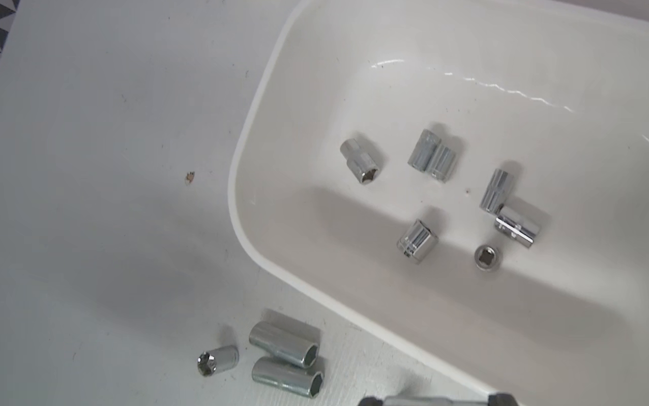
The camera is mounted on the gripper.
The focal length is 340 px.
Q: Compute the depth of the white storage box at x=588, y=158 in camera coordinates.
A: 17.1 cm
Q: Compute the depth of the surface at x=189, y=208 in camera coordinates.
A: 31.4 cm
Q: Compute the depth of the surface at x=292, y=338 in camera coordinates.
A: 24.6 cm
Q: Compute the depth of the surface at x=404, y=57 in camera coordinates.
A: 23.4 cm
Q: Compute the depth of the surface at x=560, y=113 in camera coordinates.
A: 18.1 cm
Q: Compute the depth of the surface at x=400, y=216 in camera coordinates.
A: 22.4 cm
